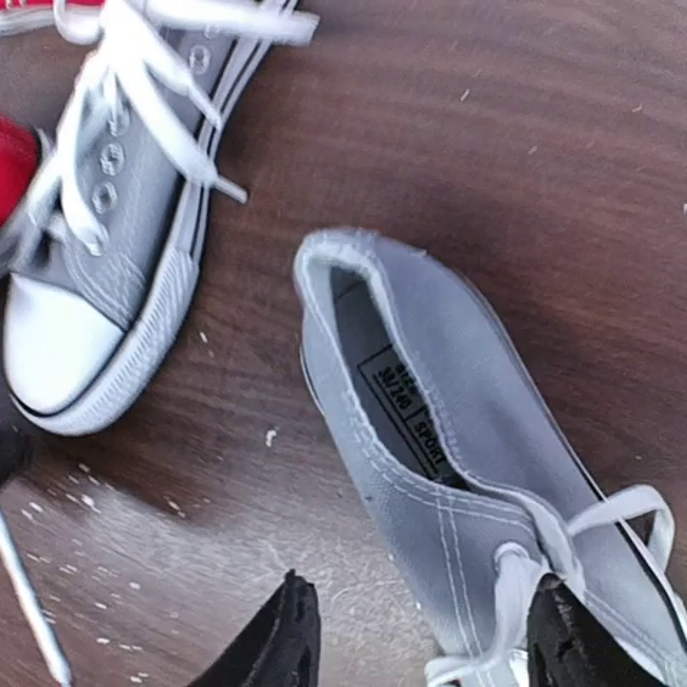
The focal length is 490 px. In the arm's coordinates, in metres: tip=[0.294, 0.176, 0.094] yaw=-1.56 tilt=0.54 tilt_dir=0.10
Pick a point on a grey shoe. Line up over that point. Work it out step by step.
Grey shoe: pixel (482, 499)
Going straight down, the gripper lands at: (427, 554)
Gap right in the picture ≈ 0.015 m
Gap up in the picture ≈ 0.016 m
Picture right, in the arm's axes = (cos(yaw), sin(yaw)) = (cos(-1.56), sin(-1.56)) = (0.011, -1.000)
Picture up, in the arm's axes = (-sin(yaw), cos(yaw)) = (1.000, 0.011)
Move = gap right × picture right + gap up × picture up = 0.015 × (0.011, -1.000) + 0.016 × (1.000, 0.011) = (0.016, -0.015) m
Goal = tip + move = (0.294, 0.176) + (0.016, -0.015) = (0.310, 0.161) m
Distance to move = √(0.016² + (-0.015)²) = 0.022 m
Already lined up (within 0.02 m)? 0.022 ≥ 0.02, so no
